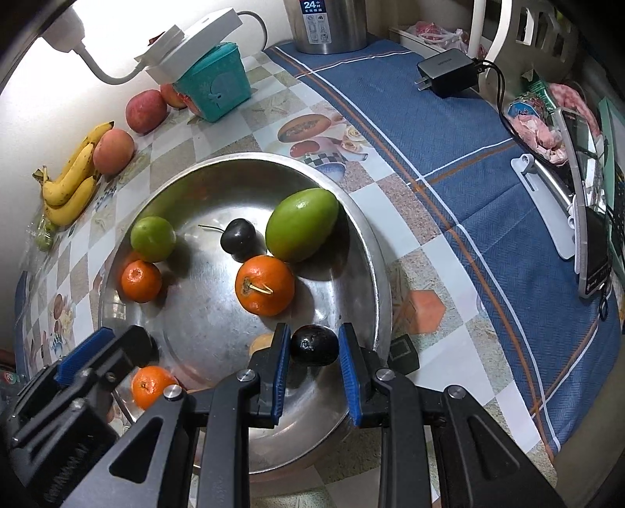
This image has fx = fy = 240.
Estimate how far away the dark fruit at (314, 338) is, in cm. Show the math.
True size ≈ 2.2 cm
Endpoints: (314, 324), (314, 366)
Size in the image = 366 - 324 = 42 px
Depth = focal length · true size / size in the image = 240 · 2.2 / 42 = 12.6 cm
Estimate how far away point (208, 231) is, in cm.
18.8
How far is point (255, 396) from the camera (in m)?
0.073
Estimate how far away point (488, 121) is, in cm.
18.2
